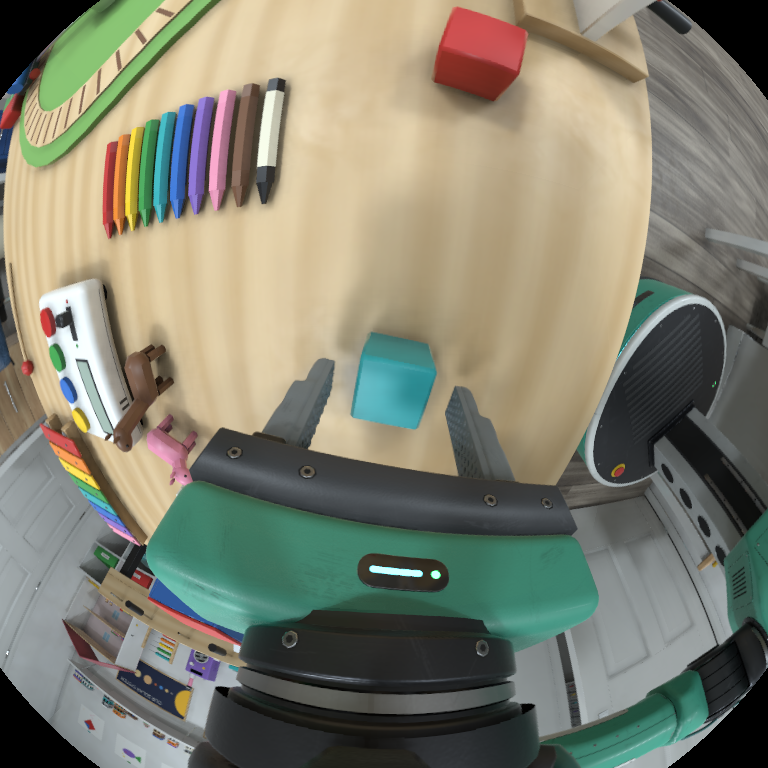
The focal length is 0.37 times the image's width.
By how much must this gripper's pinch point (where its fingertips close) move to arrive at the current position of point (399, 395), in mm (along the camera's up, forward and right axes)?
(-4, -14, 3)

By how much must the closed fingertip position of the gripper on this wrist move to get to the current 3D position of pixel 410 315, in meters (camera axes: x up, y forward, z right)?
(0.044, 0.006, 0.011)

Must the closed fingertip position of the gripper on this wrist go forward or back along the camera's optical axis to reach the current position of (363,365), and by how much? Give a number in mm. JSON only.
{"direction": "back", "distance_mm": 21}

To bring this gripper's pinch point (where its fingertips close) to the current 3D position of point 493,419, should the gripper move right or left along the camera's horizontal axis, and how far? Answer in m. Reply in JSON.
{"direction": "right", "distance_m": 0.077}

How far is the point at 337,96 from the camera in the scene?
10.5 centimetres

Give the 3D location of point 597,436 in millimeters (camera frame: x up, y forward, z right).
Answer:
(-118, 518, 482)

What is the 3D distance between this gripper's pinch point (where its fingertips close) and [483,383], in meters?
0.069

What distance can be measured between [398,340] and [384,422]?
0.162 ft

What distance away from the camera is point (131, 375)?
157 millimetres

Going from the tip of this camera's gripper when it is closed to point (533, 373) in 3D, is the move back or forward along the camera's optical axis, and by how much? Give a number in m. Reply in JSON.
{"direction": "forward", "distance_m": 0.020}

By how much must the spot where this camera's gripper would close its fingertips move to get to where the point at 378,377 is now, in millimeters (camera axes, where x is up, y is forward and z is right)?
(5, -18, -8)

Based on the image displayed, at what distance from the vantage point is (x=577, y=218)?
0.428 ft

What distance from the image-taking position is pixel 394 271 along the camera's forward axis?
158mm

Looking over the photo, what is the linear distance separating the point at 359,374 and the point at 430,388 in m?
0.038

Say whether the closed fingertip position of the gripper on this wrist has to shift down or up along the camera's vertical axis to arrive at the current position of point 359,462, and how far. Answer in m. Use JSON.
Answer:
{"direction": "down", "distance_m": 0.019}

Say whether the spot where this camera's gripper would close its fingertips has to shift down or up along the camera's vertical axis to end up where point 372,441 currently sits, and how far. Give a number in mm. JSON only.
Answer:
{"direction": "down", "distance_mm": 42}

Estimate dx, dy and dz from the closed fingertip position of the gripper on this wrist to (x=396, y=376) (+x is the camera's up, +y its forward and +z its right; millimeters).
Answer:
(6, -19, 1)

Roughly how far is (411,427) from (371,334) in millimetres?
59

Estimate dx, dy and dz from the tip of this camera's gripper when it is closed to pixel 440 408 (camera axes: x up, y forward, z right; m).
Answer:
(-0.015, 0.037, 0.035)

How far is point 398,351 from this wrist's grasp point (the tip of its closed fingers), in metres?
0.022
